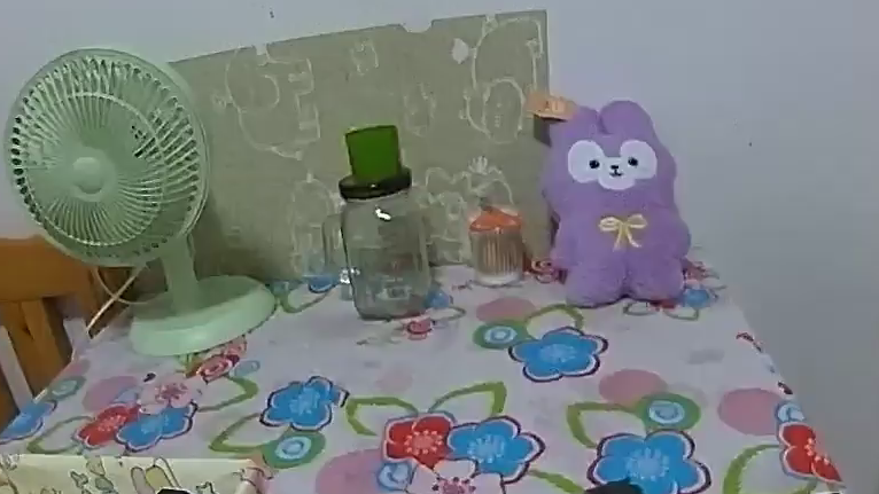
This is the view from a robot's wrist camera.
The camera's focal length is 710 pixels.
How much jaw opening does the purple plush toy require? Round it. Around 12 cm across.
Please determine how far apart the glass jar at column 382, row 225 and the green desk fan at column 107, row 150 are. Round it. Estimated: 27 cm.
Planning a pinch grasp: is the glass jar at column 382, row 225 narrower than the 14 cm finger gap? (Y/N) Y
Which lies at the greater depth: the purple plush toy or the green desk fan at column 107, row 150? The purple plush toy sits farther back.
